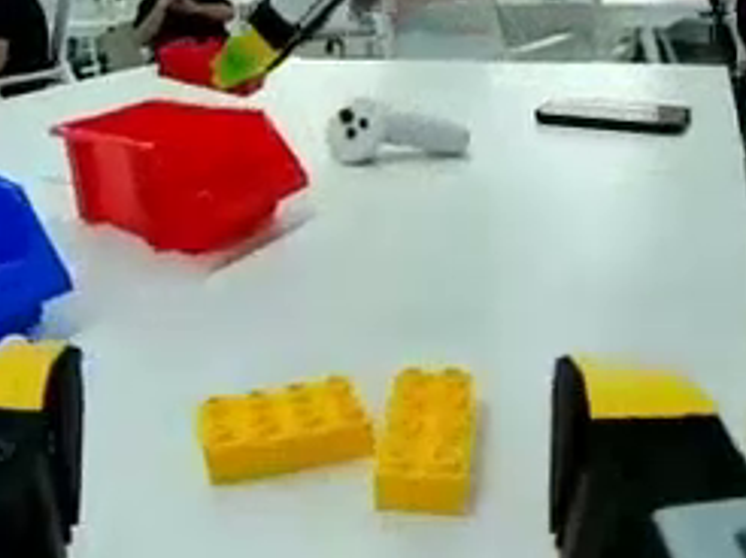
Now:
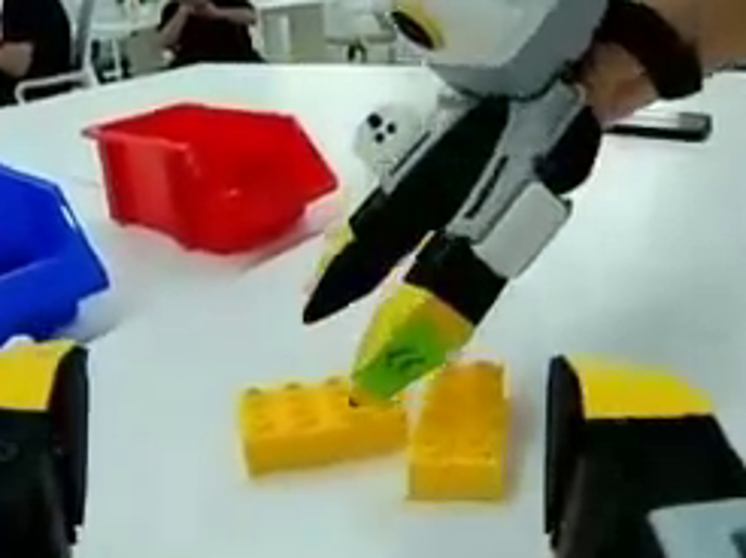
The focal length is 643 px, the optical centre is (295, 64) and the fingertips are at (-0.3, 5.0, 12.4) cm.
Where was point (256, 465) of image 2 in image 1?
[219, 476]
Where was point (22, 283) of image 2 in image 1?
out of view
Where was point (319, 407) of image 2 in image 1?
[282, 415]
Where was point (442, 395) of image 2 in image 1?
[409, 403]
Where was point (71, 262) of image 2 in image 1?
[35, 264]
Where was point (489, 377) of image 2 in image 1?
[457, 385]
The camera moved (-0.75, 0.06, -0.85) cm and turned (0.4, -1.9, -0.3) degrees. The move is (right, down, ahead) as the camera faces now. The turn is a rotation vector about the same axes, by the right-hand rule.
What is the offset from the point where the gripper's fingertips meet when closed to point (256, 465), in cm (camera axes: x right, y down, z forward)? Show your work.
Match in image 1: (219, 476)
Lens distortion: too large to triangulate
Estimated depth: about 20.8 cm
Right of the camera: about -1.5 cm
Down from the camera: about 15.1 cm
Offset = (right, down, depth) - fingertips = (-1.5, 15.1, 20.8) - (-0.3, 5.0, 12.4) = (-1.2, 10.1, 8.4) cm
Between the fingers? no
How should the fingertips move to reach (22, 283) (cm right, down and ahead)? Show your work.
Match in image 1: out of view, so can't triangulate
Estimated depth: about 30.0 cm
Right of the camera: about -14.3 cm
Down from the camera: about 11.4 cm
Offset = (right, down, depth) - fingertips = (-14.3, 11.4, 30.0) - (-0.3, 5.0, 12.4) = (-14.0, 6.4, 17.6) cm
Between the fingers? no
